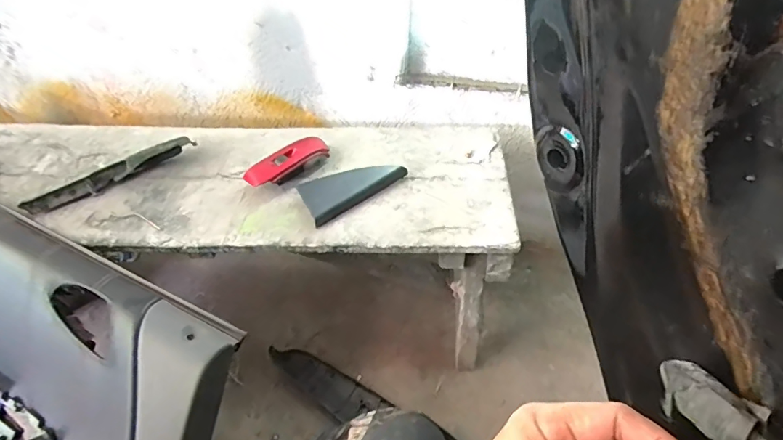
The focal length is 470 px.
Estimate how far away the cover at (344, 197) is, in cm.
79.1
